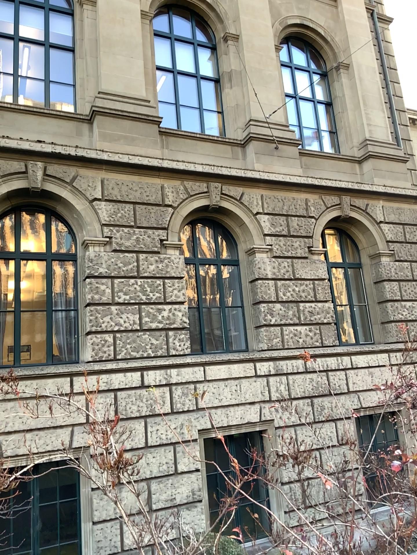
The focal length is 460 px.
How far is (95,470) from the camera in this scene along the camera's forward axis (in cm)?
165

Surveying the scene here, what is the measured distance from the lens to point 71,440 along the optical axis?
1929mm

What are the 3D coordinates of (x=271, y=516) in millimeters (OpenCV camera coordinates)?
(261, 998, 1876)

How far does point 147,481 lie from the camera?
1982 millimetres

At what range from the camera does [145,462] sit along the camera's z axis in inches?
78.4

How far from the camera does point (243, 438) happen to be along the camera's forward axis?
2.95 meters

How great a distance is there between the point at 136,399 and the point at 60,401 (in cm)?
32

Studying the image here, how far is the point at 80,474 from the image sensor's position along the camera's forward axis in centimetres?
190

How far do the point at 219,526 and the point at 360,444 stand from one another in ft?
3.44

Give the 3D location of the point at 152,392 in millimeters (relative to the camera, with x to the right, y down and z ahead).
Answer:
(-251, 548, 2084)

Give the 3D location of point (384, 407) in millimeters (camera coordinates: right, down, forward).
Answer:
(1102, 849, 2867)

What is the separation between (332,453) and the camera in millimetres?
2553

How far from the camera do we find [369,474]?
240cm

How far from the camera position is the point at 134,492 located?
1.94 meters
